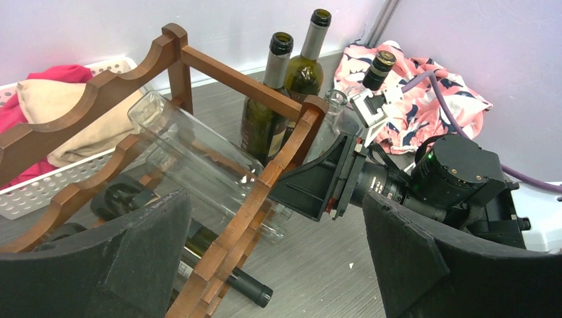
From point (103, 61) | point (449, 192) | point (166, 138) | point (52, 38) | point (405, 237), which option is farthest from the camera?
point (103, 61)

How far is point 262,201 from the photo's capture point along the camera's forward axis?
0.270m

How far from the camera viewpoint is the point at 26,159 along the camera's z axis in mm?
268

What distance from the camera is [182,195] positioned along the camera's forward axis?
13.7cm

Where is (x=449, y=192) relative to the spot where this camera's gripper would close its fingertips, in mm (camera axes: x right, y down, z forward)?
(156, 11, 109)

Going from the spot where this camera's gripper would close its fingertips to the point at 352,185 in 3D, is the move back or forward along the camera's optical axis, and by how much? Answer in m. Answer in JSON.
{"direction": "forward", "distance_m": 0.140}

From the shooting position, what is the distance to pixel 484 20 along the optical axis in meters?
0.680

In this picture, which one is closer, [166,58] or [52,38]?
[166,58]

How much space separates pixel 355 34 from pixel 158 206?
36.72 inches

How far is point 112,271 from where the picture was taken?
0.260 ft

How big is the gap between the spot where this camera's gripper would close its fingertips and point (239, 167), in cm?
25.7

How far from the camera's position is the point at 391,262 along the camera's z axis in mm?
110

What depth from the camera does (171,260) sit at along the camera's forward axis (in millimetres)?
121

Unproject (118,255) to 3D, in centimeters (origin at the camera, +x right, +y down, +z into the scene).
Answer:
(-4.7, 2.8, 8.3)

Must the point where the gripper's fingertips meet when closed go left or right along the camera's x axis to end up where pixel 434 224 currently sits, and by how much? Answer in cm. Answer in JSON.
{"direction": "right", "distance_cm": 5.4}

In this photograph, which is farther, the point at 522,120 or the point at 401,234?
the point at 522,120

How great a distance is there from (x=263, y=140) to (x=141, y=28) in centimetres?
34.1

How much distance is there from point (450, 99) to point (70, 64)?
2.564 feet

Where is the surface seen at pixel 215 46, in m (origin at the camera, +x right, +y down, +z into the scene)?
(-0.152, -0.267, 0.667)

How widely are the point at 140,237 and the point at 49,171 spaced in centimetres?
46.8

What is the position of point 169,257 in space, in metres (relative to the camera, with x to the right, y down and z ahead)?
(-0.047, 0.040, 0.119)

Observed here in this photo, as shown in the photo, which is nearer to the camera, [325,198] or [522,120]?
[325,198]

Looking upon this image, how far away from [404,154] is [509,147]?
288mm

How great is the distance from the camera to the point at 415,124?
0.694 meters

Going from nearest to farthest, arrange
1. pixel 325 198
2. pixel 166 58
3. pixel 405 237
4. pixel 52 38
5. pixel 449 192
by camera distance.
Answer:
pixel 405 237
pixel 449 192
pixel 325 198
pixel 166 58
pixel 52 38

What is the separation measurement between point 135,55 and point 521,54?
0.845 metres

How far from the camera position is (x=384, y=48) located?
0.835 meters
